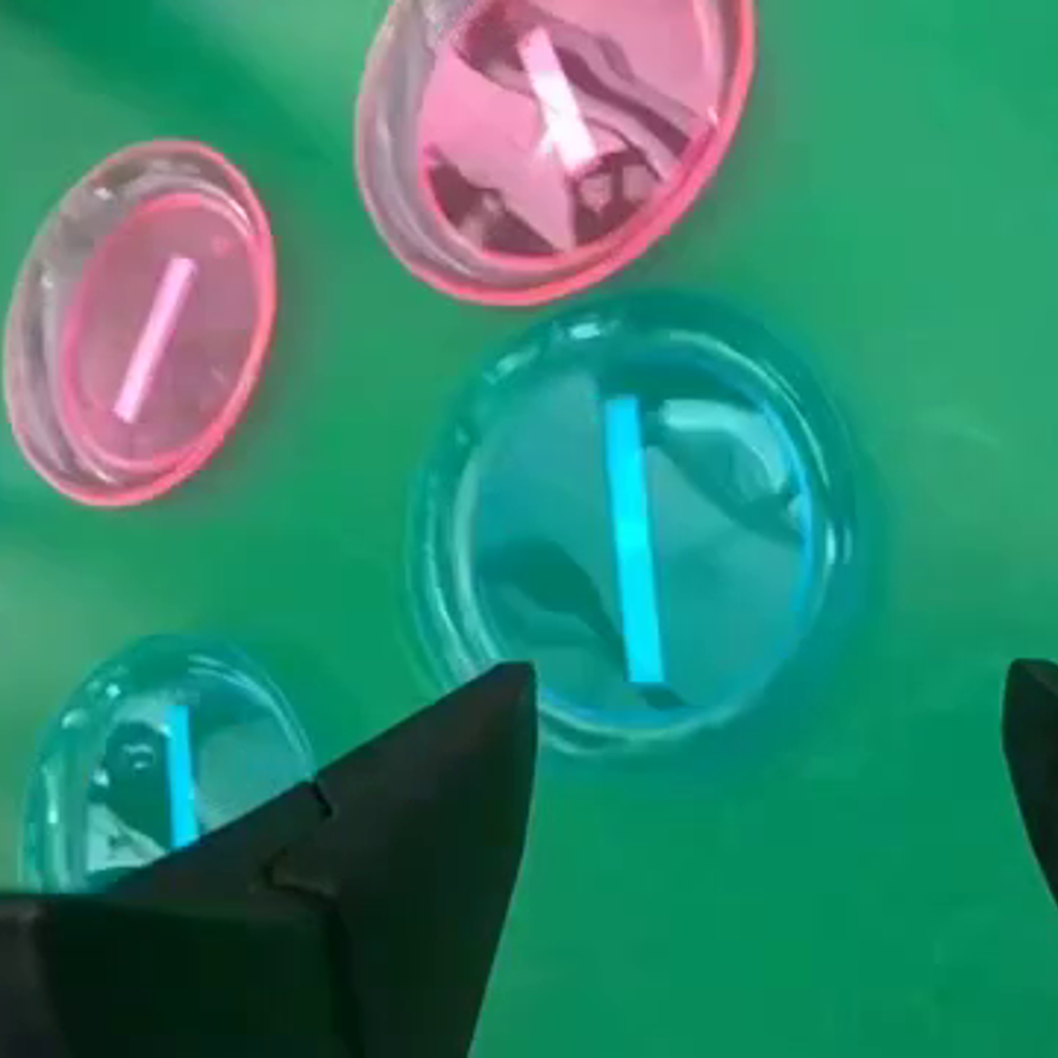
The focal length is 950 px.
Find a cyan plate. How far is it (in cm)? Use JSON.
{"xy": [624, 530], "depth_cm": 31.0}
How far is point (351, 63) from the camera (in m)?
0.39
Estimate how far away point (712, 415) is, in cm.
30.3
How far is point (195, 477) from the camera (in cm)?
39.1
